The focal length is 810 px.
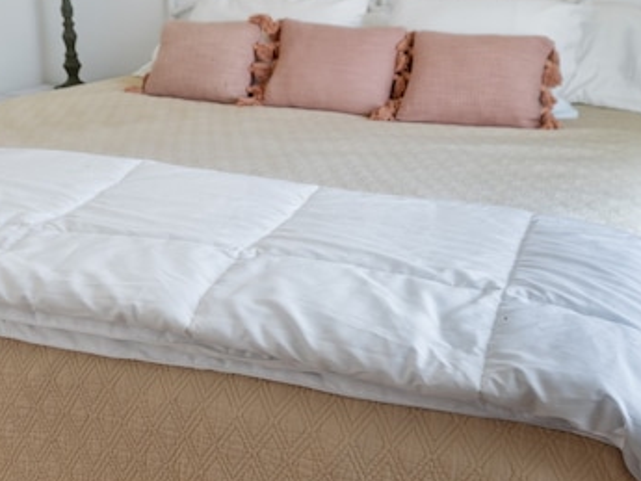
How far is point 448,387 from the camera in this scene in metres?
0.82

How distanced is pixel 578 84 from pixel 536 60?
0.30 meters

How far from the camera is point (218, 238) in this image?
3.61 ft

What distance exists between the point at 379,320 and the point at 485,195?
2.11ft

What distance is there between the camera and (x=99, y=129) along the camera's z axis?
2.03 metres

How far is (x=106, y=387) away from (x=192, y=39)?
1.76 m

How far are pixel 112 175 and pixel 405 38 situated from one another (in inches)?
49.7

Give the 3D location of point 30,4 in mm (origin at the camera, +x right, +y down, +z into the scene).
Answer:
(-1267, -1030, 3477)

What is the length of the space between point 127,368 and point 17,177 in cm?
56

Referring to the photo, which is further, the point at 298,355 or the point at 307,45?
the point at 307,45

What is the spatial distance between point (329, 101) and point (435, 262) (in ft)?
4.44

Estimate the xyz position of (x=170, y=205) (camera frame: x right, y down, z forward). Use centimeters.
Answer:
(-23, -5, 123)

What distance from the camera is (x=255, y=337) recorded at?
888mm

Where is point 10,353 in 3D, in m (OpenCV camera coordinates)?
(-0.39, 0.14, 1.03)

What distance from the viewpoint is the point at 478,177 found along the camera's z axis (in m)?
1.60

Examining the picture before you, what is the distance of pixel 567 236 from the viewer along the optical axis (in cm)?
110

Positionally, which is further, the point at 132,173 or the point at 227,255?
the point at 132,173

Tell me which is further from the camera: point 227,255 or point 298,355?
point 227,255

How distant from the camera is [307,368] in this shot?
88cm

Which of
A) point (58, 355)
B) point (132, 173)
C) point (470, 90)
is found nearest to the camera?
point (58, 355)

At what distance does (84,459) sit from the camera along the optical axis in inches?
39.3

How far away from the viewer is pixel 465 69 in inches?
85.8

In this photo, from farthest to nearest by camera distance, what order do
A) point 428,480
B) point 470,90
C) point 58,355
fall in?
point 470,90 → point 58,355 → point 428,480
